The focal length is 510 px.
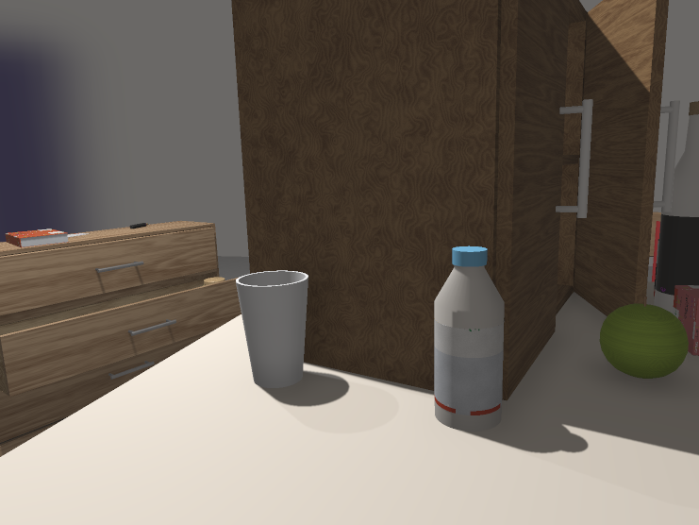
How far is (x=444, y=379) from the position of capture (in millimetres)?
448

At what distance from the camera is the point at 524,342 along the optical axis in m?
0.537

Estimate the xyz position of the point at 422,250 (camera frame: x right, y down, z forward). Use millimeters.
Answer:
(72, -12, 504)

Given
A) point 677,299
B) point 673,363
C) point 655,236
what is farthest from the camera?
point 655,236

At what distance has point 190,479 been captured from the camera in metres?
0.392

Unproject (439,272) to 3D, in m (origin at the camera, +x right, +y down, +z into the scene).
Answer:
(0.088, 0.010, 0.498)

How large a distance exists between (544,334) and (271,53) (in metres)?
0.461

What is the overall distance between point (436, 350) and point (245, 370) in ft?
0.808

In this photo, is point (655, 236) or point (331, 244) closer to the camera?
point (331, 244)

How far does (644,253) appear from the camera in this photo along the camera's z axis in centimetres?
63.5

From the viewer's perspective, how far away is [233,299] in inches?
70.08

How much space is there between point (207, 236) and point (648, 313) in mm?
1572

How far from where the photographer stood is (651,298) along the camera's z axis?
831 millimetres

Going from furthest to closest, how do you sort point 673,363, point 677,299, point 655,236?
point 655,236
point 677,299
point 673,363

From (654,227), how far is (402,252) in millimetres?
1647

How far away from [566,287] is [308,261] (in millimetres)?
506

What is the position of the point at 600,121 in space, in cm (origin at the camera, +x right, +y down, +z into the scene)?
(37.4, -21.0, 75.1)

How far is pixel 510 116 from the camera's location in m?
0.444

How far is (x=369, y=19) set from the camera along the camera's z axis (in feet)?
1.610

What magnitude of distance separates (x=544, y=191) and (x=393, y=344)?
0.786 ft

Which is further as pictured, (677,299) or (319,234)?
(677,299)

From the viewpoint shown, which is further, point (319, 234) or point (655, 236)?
point (655, 236)

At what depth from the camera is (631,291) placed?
65.6 cm
